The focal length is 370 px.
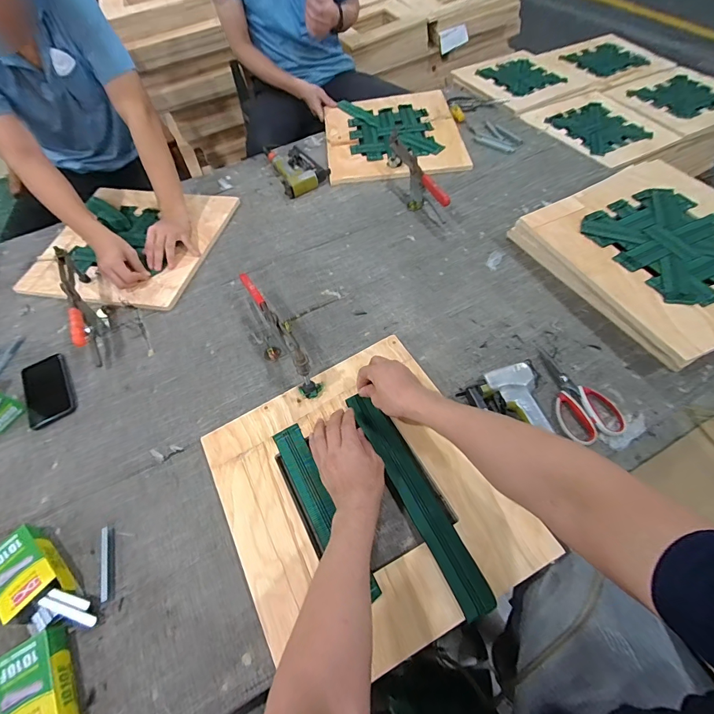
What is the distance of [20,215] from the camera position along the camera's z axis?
111.0 cm

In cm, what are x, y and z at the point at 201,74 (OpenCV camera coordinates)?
(-68.1, -123.5, 162.6)

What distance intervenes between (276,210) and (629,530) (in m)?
0.99

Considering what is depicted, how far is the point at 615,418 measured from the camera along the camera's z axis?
614 millimetres

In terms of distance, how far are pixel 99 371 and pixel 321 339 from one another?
0.45 metres

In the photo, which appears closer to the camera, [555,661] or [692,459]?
[555,661]

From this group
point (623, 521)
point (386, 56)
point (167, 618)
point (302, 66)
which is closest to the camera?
point (623, 521)

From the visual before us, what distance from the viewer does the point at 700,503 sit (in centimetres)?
99.1

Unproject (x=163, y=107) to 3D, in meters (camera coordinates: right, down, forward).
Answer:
(-0.863, -1.113, 1.658)

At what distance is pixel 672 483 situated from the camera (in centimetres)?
103.4

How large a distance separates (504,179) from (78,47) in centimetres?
106.1

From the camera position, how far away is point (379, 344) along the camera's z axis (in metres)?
0.72

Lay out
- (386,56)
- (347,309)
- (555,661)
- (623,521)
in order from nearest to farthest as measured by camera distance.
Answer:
(623,521), (555,661), (347,309), (386,56)

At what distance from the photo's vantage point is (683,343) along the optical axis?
2.024 feet

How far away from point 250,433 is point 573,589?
1.750ft

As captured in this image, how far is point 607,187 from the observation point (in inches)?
32.86

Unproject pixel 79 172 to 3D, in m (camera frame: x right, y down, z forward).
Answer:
(-0.856, -0.569, 1.148)

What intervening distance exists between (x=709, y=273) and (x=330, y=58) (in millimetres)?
1338

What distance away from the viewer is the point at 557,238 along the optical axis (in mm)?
779

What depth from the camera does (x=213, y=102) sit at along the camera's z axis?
170.9cm

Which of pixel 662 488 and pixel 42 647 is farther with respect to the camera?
pixel 662 488

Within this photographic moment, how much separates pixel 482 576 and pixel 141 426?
2.012 feet

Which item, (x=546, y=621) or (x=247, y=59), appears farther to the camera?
(x=247, y=59)
